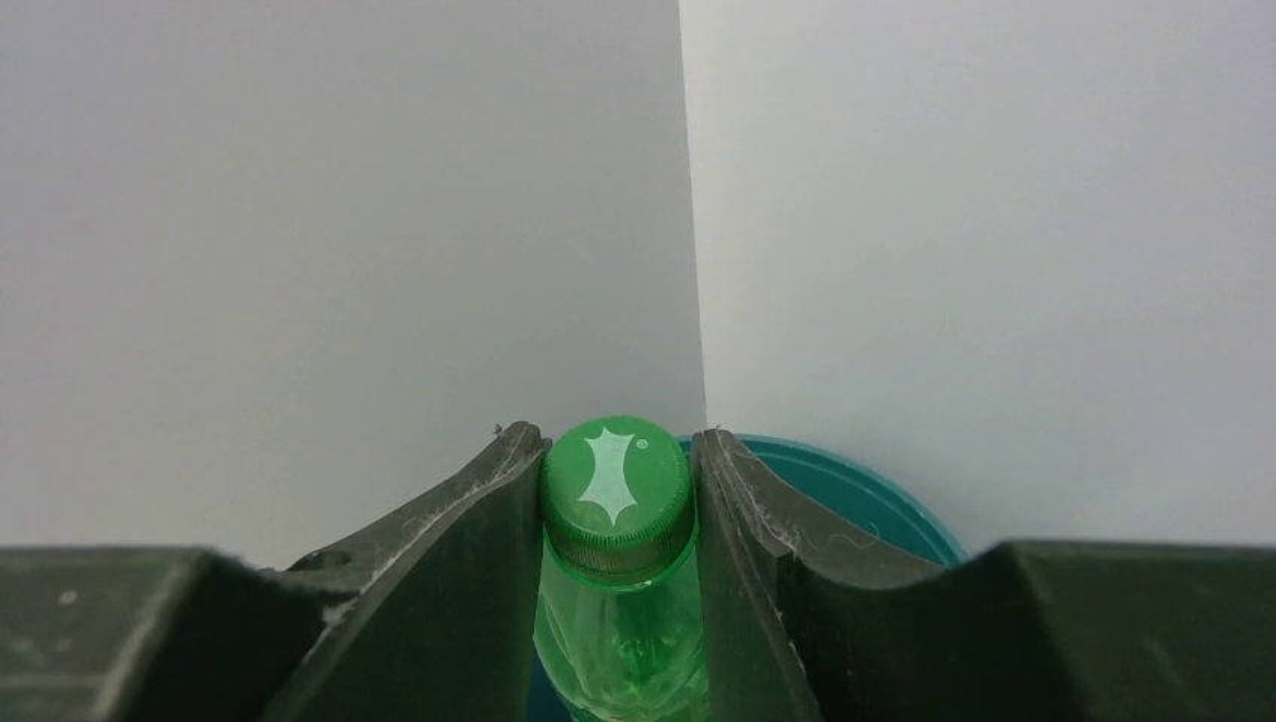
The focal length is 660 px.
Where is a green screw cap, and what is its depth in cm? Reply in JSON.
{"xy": [617, 504], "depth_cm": 12.0}
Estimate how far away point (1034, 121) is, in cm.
25.3
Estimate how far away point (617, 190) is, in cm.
40.3
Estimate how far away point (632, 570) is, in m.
0.121
